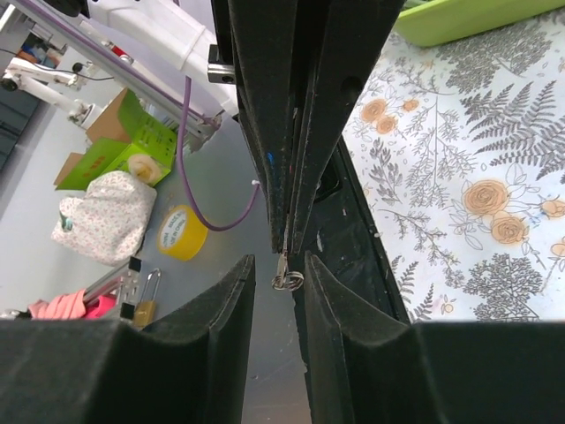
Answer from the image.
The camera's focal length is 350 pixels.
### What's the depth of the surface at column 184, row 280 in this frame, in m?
About 0.620 m from the camera.

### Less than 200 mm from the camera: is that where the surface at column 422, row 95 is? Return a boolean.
False

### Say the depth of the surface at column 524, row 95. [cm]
Around 36.2 cm.

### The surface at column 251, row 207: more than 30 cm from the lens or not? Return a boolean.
True

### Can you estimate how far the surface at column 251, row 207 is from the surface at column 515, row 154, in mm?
~376 mm

